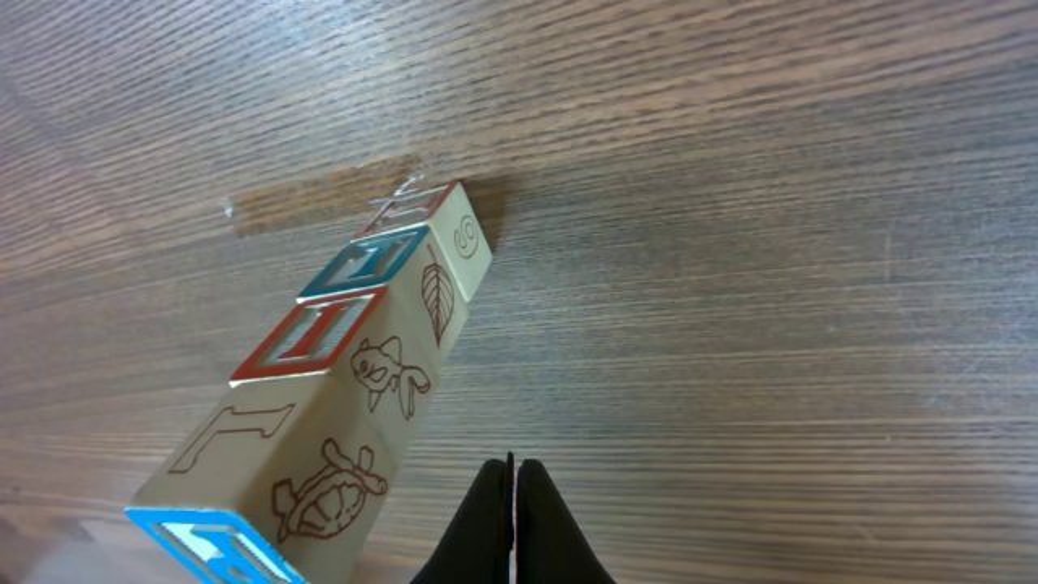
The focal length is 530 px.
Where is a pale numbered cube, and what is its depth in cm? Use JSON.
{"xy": [438, 208], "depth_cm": 15.6}
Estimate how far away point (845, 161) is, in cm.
14.1
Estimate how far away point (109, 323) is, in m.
0.268
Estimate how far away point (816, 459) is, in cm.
20.5
